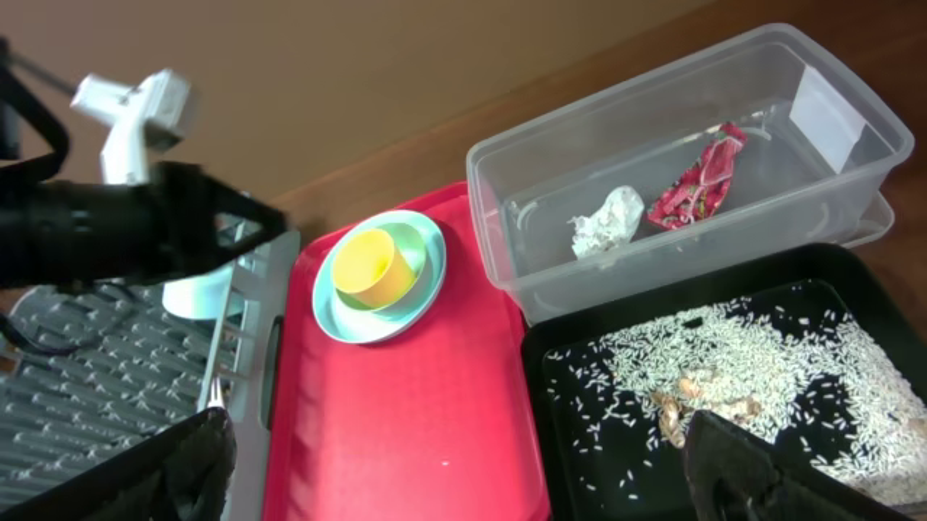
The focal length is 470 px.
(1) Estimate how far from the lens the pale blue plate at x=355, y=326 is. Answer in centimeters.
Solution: 55.4 centimeters
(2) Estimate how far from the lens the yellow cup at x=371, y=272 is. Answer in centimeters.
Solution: 47.2 centimeters
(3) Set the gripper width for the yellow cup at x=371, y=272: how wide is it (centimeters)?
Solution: 7.1 centimeters
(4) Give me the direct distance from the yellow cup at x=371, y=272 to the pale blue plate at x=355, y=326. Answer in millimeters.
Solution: 111 millimeters
